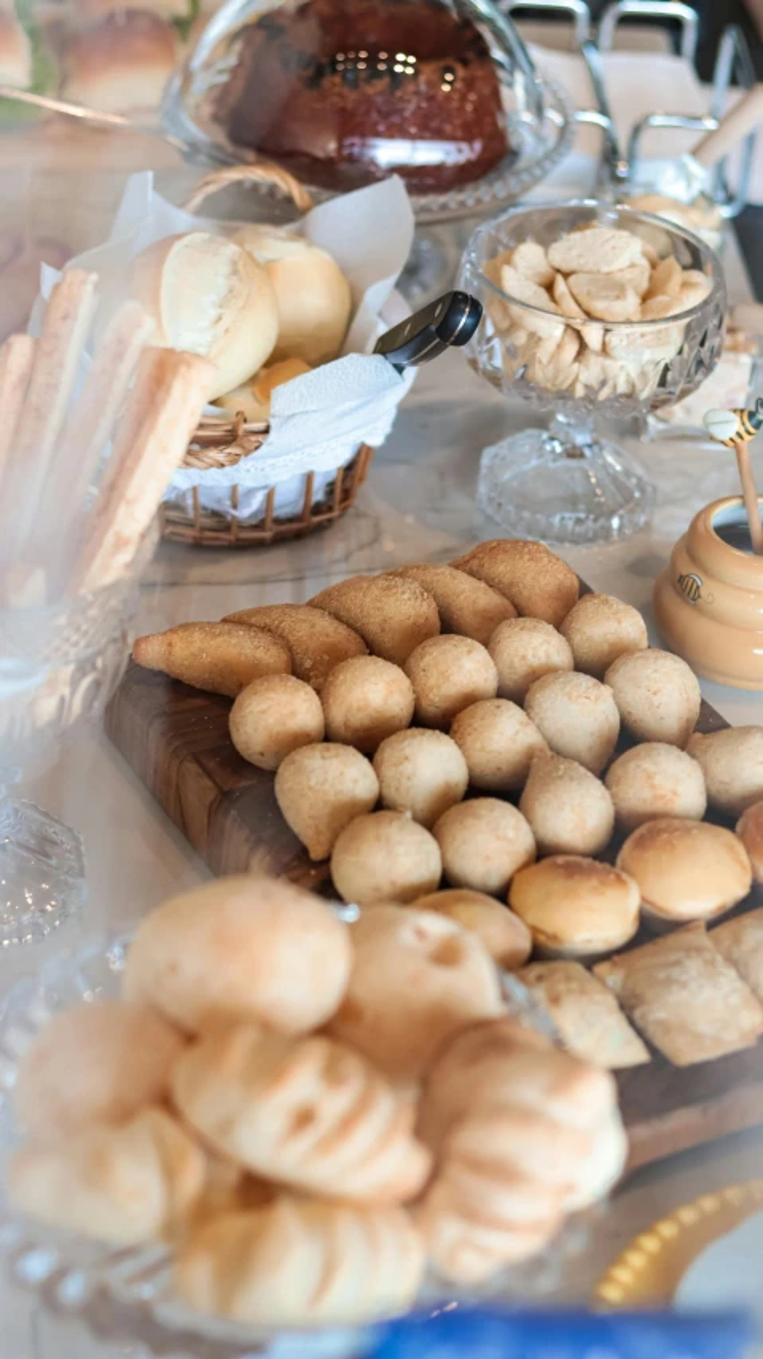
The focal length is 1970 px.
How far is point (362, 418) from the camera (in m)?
1.040
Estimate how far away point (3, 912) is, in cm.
83.0
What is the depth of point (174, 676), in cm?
90.7
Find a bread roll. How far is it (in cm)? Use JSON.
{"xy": [303, 1114], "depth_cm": 55.8}
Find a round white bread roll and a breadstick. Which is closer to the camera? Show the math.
Round white bread roll: pixel (241, 956), depth: about 60.1 cm
Breadstick: pixel (145, 458), depth: about 73.3 cm
Depths: 60.1 < 73.3
Answer: round white bread roll
